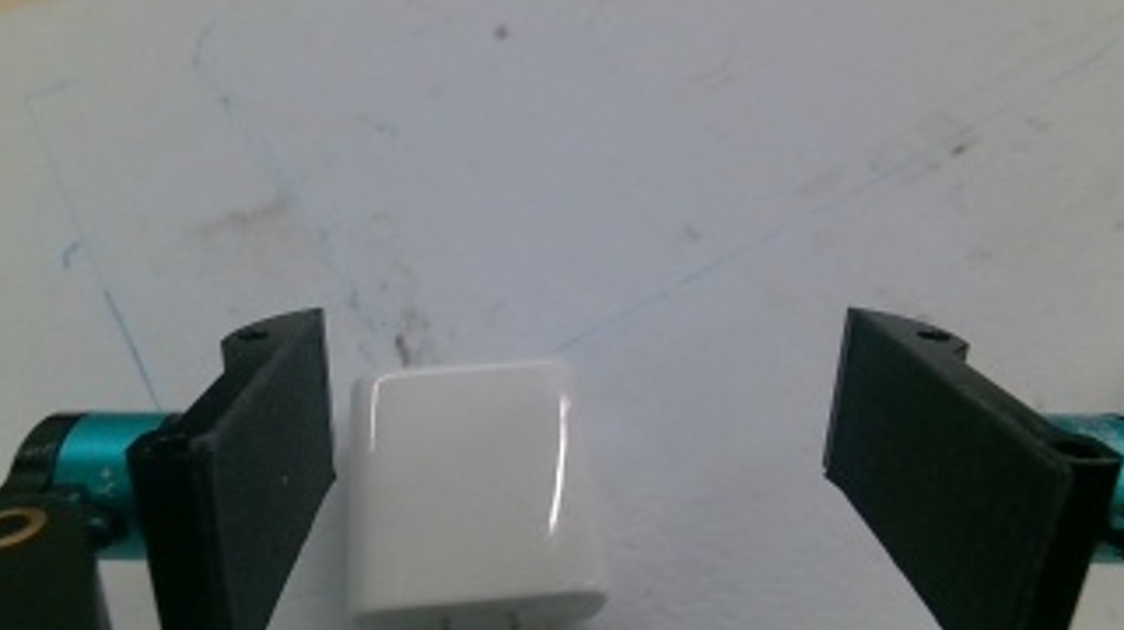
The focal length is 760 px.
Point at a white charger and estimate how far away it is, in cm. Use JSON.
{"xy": [474, 495], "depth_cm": 14.4}
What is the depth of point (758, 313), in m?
0.200
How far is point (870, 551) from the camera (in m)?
0.168
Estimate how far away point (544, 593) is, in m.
0.136
